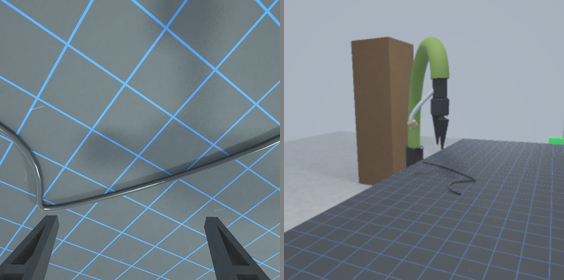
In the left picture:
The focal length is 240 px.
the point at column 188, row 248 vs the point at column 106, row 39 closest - The point at column 106, row 39
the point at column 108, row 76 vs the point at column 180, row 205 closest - The point at column 108, row 76
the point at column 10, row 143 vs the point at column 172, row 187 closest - The point at column 10, row 143
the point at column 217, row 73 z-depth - 17.4 cm
